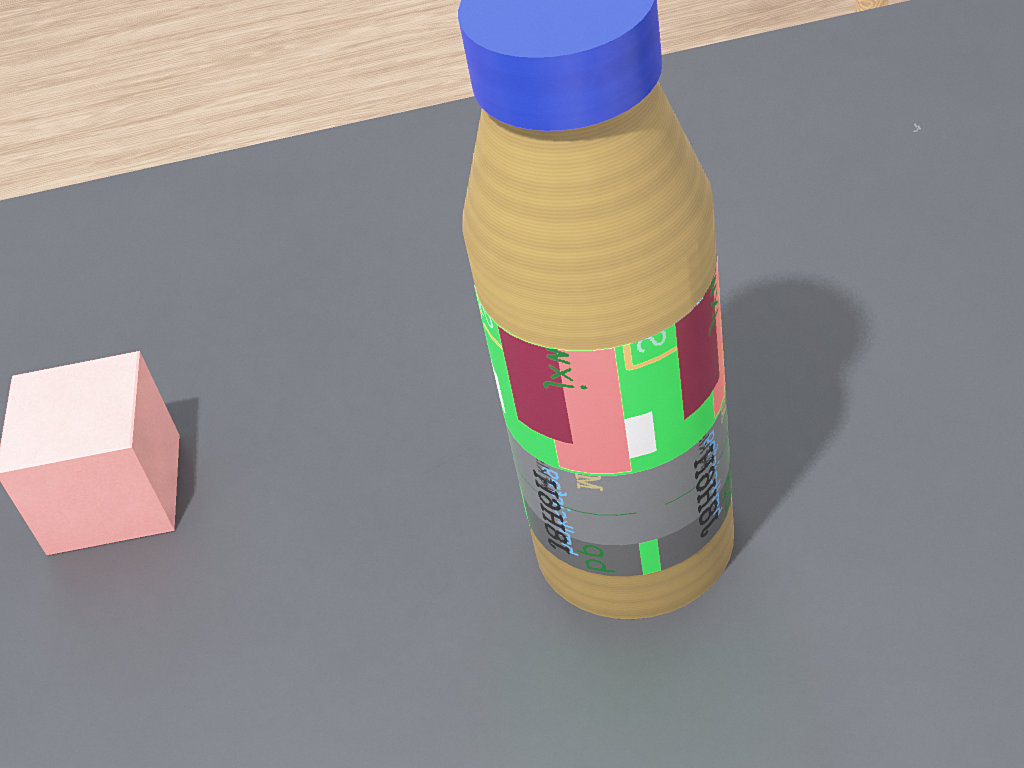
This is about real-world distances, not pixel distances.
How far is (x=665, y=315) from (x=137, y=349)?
185mm

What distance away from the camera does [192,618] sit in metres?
0.315

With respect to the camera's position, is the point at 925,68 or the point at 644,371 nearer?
the point at 644,371

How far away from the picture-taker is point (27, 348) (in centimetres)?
38.5

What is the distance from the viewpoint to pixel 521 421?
266mm

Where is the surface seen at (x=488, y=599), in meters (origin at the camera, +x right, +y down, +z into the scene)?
(-0.005, 0.046, 0.307)

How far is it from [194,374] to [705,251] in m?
0.171

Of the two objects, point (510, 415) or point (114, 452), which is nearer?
point (510, 415)

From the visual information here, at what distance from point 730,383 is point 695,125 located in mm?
100

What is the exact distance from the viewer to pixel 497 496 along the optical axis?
32.6 cm

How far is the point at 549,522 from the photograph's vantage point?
0.285 metres

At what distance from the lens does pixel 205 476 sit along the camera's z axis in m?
0.344

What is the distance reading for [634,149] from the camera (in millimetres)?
224

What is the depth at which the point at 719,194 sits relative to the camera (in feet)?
1.269

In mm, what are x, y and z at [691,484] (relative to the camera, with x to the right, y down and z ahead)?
(34, 19, 274)

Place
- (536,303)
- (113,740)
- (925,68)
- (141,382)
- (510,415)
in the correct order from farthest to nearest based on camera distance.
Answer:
(925,68)
(141,382)
(113,740)
(510,415)
(536,303)
